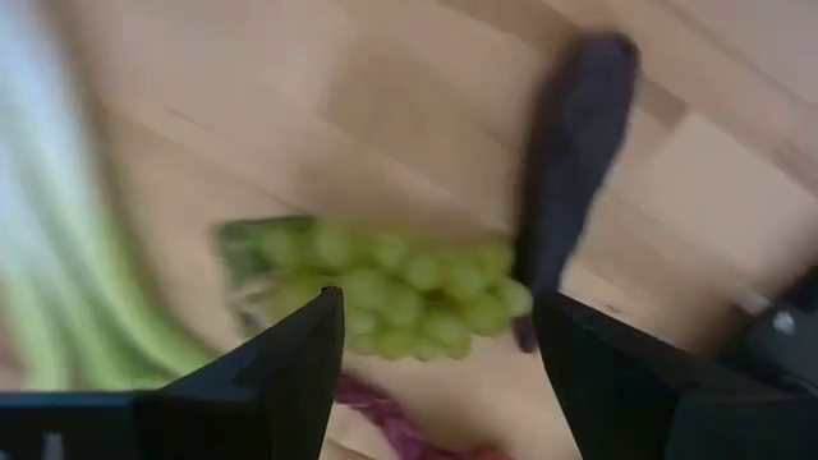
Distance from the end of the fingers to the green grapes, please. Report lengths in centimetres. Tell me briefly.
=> I estimate 7.1 cm.
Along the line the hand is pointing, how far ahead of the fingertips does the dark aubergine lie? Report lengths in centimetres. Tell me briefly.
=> Roughly 7.9 cm.
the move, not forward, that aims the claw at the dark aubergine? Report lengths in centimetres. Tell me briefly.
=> Needs 6.2 cm right and 2.6 cm up to point at the dark aubergine.
